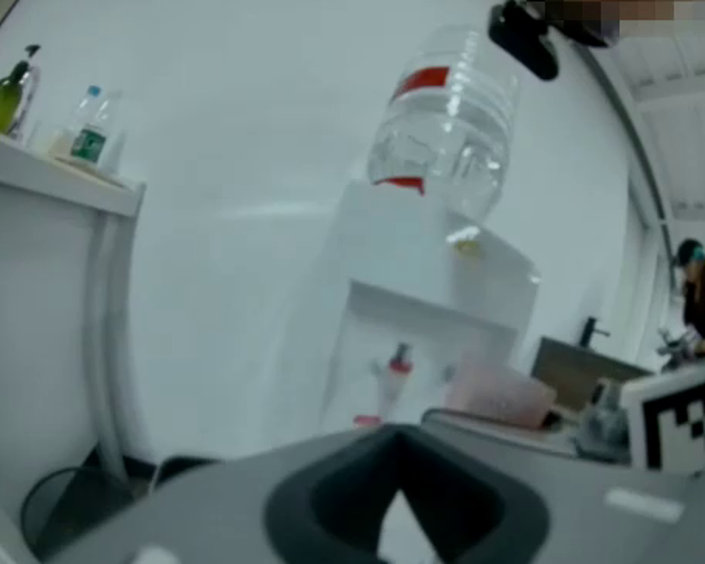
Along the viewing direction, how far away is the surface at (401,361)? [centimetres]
21.3 centimetres
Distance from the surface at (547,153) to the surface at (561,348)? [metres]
0.891 metres
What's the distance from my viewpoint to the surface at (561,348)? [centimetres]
71.0 centimetres
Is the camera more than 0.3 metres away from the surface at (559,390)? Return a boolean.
true
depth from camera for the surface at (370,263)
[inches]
8.7 inches
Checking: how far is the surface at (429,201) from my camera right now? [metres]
0.227 metres
